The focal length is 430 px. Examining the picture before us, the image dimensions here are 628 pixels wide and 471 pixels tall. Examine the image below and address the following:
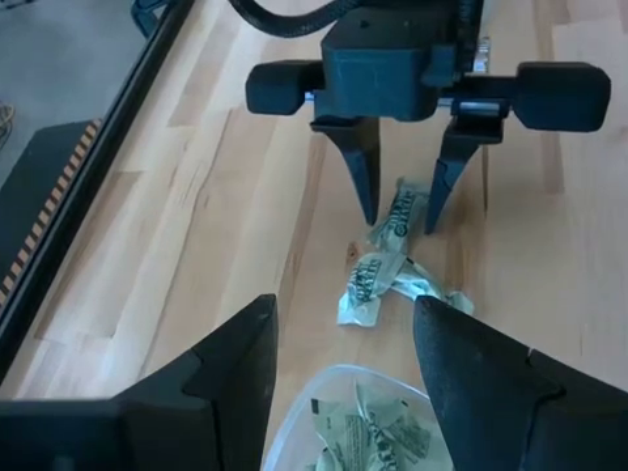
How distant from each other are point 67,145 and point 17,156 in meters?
0.39

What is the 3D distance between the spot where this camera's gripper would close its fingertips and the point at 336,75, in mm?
113

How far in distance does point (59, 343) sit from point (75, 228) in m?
0.11

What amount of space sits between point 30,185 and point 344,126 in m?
2.30

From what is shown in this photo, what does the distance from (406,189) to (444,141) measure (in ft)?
0.21

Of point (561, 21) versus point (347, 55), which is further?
point (561, 21)

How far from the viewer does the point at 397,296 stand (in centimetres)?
26.0

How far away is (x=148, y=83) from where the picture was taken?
0.48 meters

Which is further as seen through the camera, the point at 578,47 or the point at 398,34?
the point at 578,47

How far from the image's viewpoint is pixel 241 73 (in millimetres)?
433

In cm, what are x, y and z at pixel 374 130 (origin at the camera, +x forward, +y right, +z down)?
(27.3, 3.9, -6.8)

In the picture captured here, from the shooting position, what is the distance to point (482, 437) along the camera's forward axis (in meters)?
0.07

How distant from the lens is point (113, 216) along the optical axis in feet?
1.28

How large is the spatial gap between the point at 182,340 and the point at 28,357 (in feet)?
0.49

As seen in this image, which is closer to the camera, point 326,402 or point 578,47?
point 326,402

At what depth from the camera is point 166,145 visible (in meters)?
0.42

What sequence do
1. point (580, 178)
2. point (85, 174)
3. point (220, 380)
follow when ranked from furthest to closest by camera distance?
point (85, 174) > point (580, 178) > point (220, 380)

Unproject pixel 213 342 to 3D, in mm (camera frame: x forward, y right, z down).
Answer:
(77, -18, 20)

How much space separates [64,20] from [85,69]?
2.654 ft

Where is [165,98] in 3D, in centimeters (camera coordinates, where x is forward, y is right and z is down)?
(45.9, -16.2, -14.9)

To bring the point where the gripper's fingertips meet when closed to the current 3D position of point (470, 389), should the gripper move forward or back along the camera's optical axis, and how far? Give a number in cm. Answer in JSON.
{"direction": "back", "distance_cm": 3.3}

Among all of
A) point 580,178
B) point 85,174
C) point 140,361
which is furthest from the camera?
point 85,174

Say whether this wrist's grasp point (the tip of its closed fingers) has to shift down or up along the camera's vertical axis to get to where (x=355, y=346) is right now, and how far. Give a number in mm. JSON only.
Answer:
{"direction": "down", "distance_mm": 46}

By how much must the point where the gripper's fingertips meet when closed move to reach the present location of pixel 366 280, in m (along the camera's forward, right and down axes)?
(0.146, 0.023, 0.007)

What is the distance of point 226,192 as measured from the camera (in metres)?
0.36

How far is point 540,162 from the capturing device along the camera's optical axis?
27.2 centimetres

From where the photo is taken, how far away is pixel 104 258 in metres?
0.37
